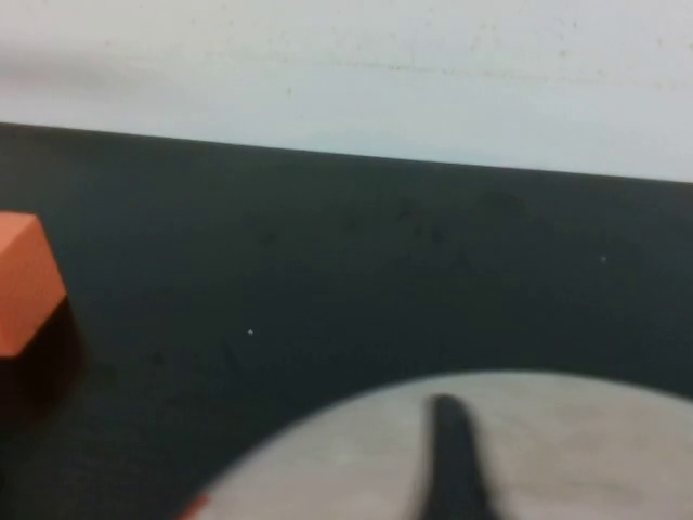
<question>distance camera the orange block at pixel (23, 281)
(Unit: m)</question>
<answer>0.231 metres, roughly.</answer>
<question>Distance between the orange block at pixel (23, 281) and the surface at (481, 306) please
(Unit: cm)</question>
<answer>I get 16.1 centimetres.</answer>
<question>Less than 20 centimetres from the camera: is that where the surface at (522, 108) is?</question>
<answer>no</answer>
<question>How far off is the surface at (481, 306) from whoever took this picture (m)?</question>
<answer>The camera is 0.235 metres from the surface at (481, 306).</answer>
